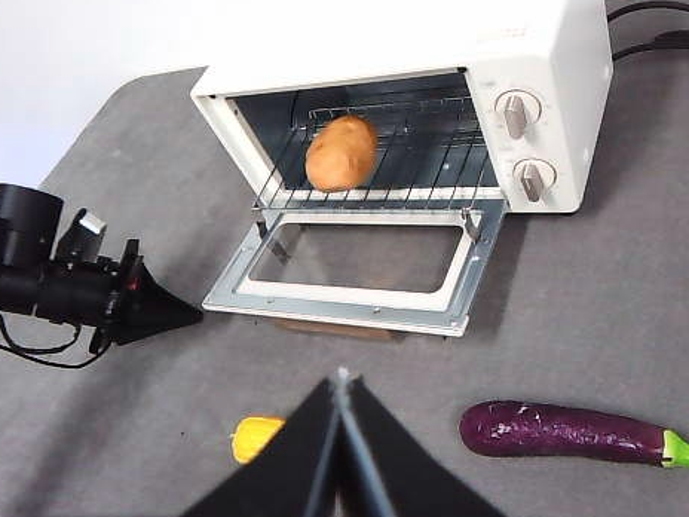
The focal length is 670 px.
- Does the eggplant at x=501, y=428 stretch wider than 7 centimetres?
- no
